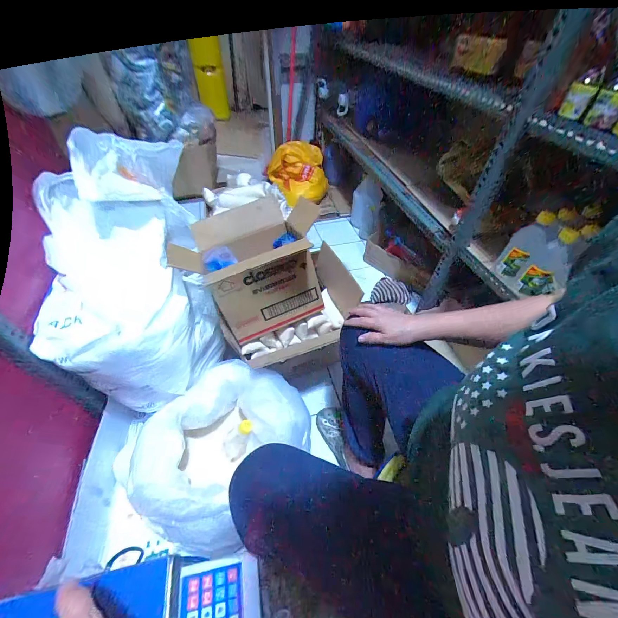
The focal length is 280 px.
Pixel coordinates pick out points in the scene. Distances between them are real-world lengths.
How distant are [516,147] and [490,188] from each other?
102 millimetres

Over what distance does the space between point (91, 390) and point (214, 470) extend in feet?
1.283

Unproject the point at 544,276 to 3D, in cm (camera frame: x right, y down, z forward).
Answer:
(49.7, -6.9, 59.4)

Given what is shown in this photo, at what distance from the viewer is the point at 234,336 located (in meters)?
0.728

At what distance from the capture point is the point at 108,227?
2.274 feet

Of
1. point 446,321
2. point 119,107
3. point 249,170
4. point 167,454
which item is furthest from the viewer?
point 249,170

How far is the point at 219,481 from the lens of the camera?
78.7 cm

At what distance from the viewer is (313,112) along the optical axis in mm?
1720

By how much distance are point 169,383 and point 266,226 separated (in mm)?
485

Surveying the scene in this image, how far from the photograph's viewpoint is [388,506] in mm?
394

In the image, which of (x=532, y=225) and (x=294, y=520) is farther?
(x=532, y=225)

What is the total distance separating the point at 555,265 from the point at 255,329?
26.78 inches

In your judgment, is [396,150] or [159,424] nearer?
[159,424]

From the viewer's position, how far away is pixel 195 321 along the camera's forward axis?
30.45 inches

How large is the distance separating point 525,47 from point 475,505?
894 mm

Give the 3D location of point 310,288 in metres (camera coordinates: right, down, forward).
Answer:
(0.003, -0.052, 0.723)

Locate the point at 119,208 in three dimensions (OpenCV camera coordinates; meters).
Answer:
(-0.464, -0.246, 0.689)

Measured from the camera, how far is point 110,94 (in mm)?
1278

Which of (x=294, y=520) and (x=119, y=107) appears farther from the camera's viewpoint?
(x=119, y=107)

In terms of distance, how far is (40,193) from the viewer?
0.642 metres

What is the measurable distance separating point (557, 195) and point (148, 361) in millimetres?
939

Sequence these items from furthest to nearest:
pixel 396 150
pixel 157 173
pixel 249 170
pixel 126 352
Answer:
1. pixel 249 170
2. pixel 396 150
3. pixel 157 173
4. pixel 126 352

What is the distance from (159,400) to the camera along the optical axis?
72.4cm
